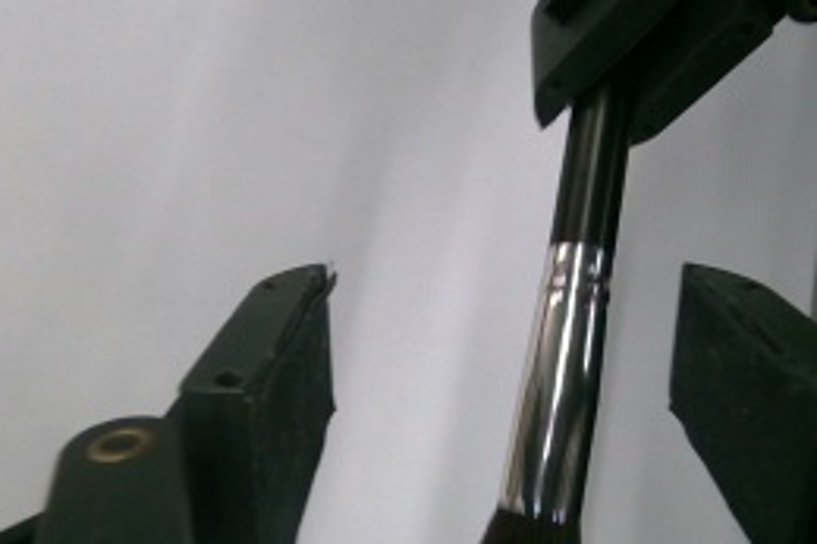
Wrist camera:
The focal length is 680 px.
Prompt: Counting pixel columns from the left edge, does the silver ferrule at (560,385) come before the middle column?
Response: no

Prompt: If a marble started at the silver ferrule at (560,385) and rolled straight toward the right edge of the photo, would it cross the photo's centre line?
Response: no

